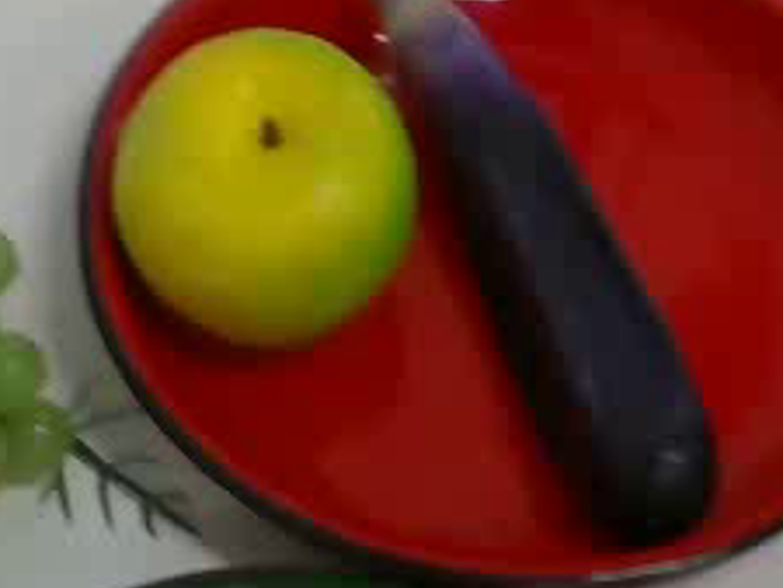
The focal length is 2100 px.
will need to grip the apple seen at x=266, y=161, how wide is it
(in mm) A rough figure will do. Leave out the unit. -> 81
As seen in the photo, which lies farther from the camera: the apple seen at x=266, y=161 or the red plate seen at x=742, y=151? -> red plate
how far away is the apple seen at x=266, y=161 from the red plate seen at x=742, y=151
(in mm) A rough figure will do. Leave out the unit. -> 164
